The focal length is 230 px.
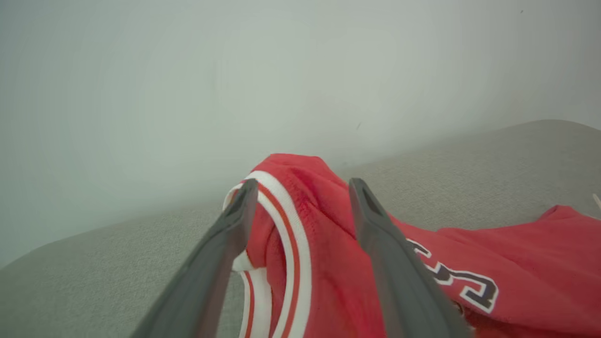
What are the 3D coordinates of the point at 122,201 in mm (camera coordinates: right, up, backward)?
(-351, -44, -433)

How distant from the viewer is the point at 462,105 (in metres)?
0.533

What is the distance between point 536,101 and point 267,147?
0.759 m

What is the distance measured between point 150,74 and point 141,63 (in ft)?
0.060

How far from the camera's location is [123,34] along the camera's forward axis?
0.996 feet

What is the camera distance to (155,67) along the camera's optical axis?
33.6cm

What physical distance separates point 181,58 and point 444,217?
0.430 m

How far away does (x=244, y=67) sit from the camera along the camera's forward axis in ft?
1.214

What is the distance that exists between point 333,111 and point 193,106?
261 mm

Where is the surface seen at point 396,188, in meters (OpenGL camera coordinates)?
(0.135, -0.013, -0.316)

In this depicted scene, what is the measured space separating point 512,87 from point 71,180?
99.6 cm

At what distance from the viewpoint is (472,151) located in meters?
0.401

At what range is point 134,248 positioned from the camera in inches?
9.87

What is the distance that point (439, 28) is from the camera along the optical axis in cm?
41.9

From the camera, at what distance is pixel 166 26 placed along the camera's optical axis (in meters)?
0.314

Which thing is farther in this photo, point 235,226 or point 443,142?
point 443,142

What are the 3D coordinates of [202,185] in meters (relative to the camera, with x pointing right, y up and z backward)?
(-0.201, -0.013, -0.462)

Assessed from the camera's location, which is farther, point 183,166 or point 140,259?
point 183,166

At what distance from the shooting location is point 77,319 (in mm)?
184

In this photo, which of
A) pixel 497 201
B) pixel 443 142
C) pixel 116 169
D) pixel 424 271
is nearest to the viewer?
pixel 424 271

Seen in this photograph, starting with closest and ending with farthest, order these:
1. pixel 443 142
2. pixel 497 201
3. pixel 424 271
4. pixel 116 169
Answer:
1. pixel 424 271
2. pixel 497 201
3. pixel 116 169
4. pixel 443 142

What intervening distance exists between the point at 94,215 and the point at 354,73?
0.584 metres

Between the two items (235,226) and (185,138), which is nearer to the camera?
(235,226)
